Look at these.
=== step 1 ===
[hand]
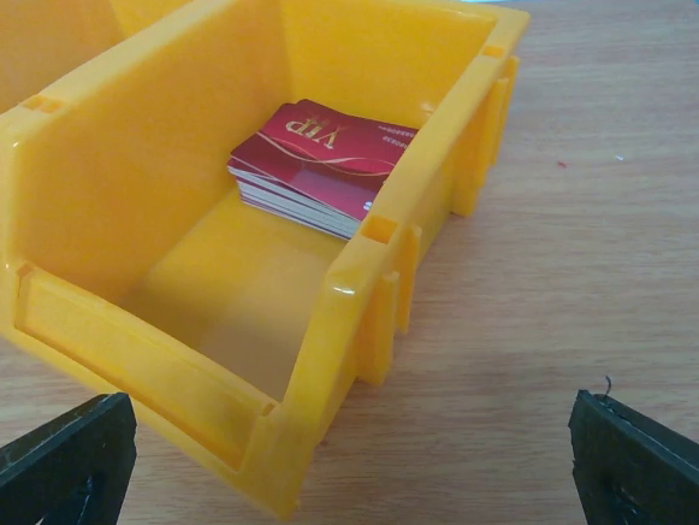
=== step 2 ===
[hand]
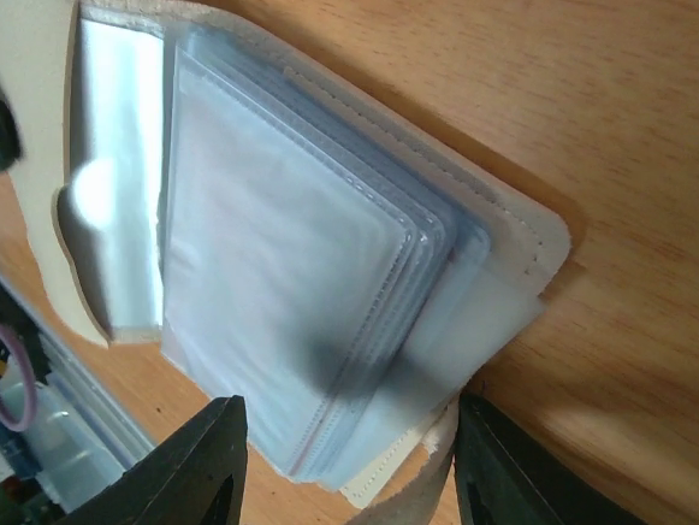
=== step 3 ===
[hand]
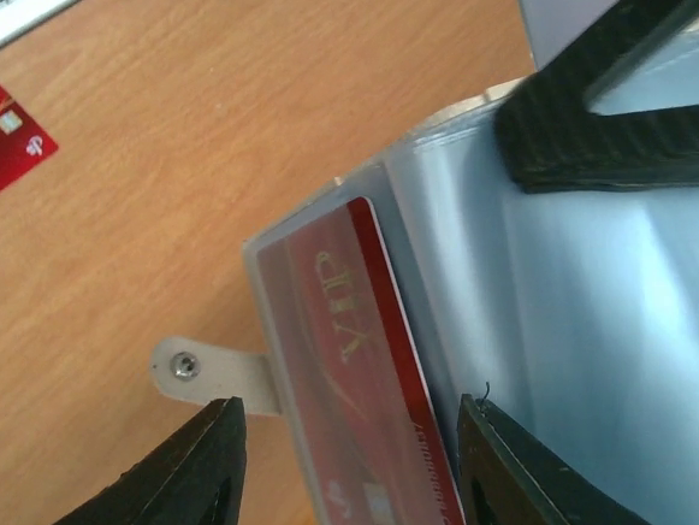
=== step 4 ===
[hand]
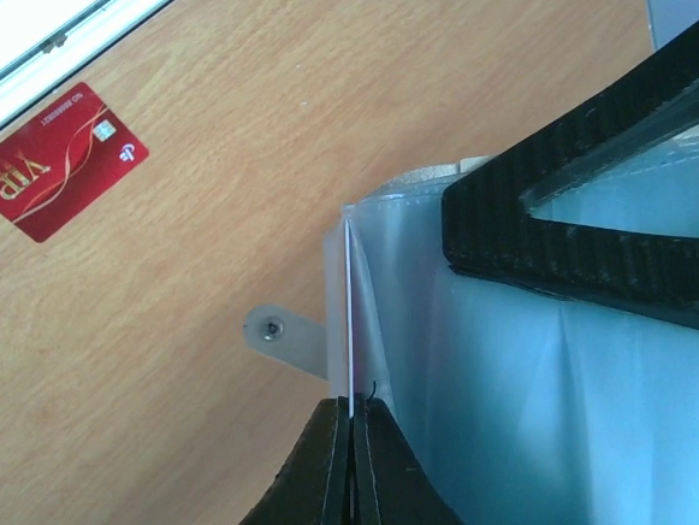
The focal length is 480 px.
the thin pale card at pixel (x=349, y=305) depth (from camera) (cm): 10.2
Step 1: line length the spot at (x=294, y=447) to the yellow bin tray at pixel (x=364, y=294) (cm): 4.1
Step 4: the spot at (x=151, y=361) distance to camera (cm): 33.9
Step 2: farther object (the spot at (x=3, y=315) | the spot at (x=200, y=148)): spot at (x=3, y=315)
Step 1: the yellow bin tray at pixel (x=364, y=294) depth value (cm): 10.3
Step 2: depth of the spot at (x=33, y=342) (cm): 33.0
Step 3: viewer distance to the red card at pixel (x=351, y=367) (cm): 12.3
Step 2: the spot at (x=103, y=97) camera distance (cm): 9.2
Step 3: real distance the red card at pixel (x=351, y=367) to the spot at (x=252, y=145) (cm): 28.5
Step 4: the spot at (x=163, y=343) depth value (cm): 33.9
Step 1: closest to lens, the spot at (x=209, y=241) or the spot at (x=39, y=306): spot at (x=39, y=306)
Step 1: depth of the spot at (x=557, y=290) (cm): 18.9
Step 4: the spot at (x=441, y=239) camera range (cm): 9.2
